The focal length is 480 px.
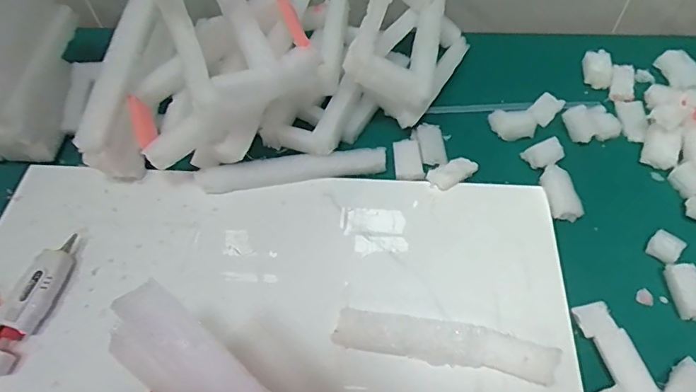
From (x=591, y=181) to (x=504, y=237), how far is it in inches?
5.11

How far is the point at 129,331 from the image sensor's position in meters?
0.297

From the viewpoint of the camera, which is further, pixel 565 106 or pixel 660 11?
pixel 660 11

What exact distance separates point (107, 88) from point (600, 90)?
1.903 ft

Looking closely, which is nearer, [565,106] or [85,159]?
[85,159]

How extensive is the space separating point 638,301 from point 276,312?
348 millimetres

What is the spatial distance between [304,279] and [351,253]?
56mm

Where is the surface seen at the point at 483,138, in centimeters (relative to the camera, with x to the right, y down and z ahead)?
(16.4, -7.0, 58.4)

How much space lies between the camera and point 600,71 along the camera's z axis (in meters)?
0.611

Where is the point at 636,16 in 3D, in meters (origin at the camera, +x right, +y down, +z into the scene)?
(0.419, -0.260, 0.702)

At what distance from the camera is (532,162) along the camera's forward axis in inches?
21.53

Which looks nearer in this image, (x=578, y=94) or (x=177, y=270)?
(x=177, y=270)

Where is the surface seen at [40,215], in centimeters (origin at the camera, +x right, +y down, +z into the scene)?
(-32.0, 2.0, 50.4)

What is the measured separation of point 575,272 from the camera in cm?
48.3

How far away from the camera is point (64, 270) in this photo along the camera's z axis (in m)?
0.457

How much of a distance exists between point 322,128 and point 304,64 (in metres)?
0.075

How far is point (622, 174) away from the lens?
0.549 m

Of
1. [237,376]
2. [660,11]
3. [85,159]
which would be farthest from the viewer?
[660,11]

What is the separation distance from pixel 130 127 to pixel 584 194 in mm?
491

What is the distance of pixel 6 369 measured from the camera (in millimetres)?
418

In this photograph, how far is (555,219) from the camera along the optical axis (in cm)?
50.6

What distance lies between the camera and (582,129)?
1.871 feet

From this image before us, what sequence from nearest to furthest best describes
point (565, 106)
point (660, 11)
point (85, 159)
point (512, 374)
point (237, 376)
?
1. point (237, 376)
2. point (512, 374)
3. point (85, 159)
4. point (565, 106)
5. point (660, 11)
